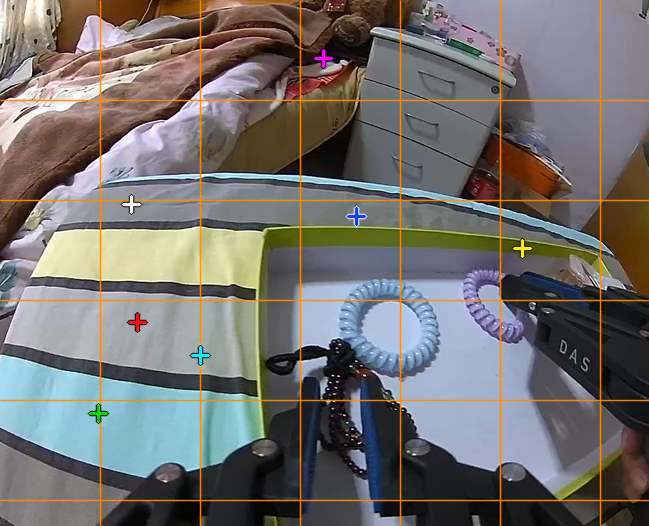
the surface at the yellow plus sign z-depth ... 189 mm
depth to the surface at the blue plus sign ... 220 mm
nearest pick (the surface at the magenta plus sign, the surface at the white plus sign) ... The surface at the white plus sign
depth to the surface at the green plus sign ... 109 mm
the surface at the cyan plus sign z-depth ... 138 mm
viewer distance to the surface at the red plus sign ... 144 mm
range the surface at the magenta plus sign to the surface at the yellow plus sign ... 893 mm
